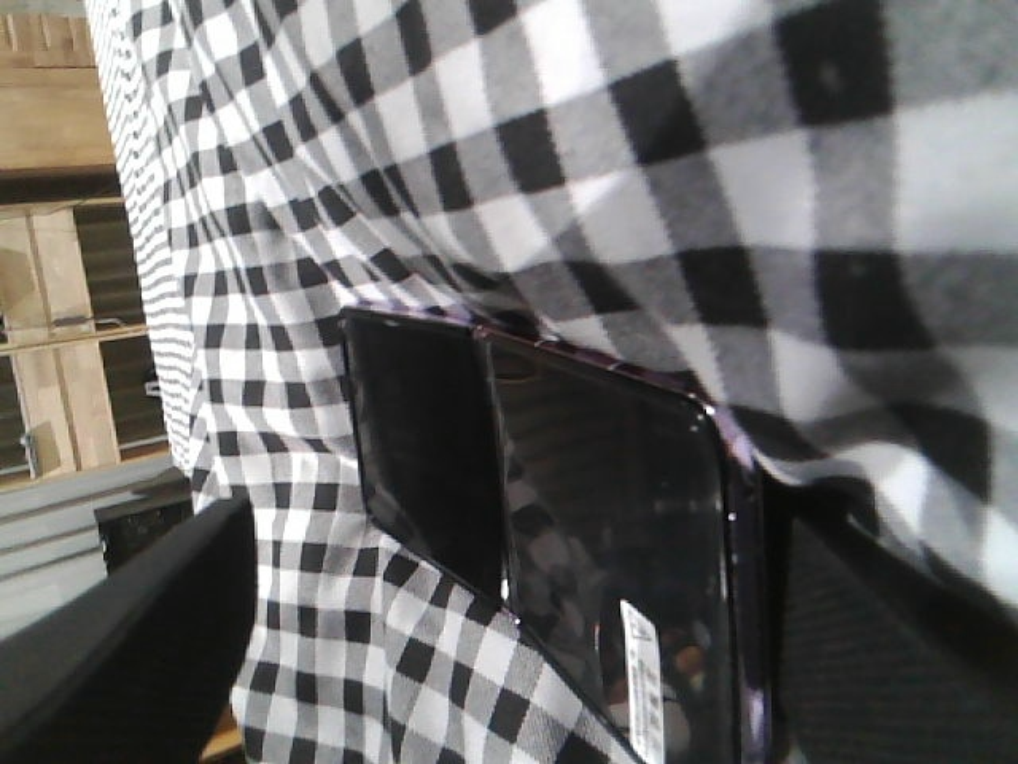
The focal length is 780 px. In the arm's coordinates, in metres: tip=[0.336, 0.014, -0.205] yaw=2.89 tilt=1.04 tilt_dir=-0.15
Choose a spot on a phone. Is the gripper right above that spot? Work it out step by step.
Phone: at (621, 557)
Spot straight below the gripper: (630, 509)
Gap right in the image: about -0.001 m
Gap up in the image: about -0.009 m
Image right, in the arm's axes = (cos(yaw), sin(yaw)) = (cos(2.89), sin(2.89)) = (-0.969, 0.249)
Image up, in the arm's axes = (-sin(yaw), cos(yaw)) = (-0.249, -0.969)
Move = gap right * image right + gap up * image up = -0.001 * (-0.969, 0.249) + (-0.009) * (-0.249, -0.969) = (0.003, 0.008) m
Target = tip + move = (0.336, 0.014) + (0.003, 0.008) = (0.339, 0.022) m
Distance to move = sqrt(0.003^2 + 0.008^2) = 0.009 m
Lined up (within 0.02 m)? 0.009 < 0.02, so yes
